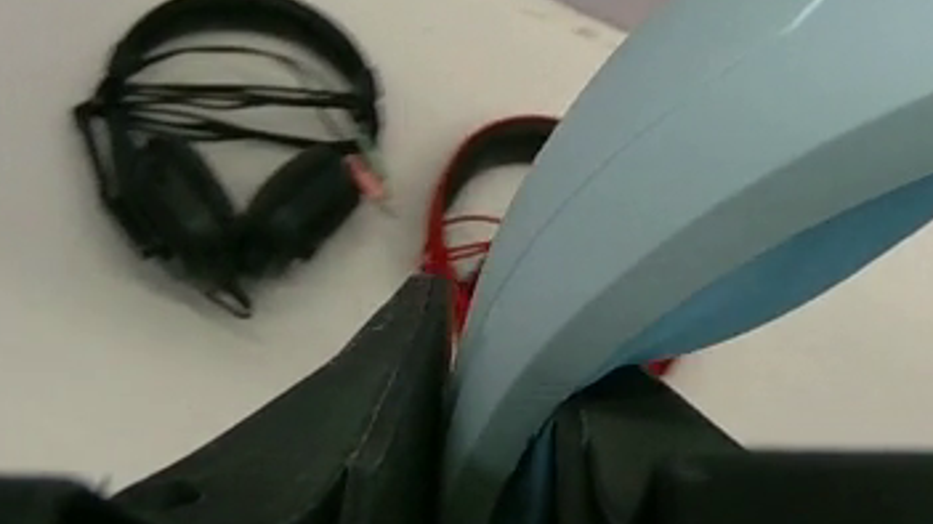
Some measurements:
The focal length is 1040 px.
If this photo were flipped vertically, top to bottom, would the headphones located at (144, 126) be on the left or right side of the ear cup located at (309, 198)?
left
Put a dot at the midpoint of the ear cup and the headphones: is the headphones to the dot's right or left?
left
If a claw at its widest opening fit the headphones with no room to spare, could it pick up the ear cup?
yes
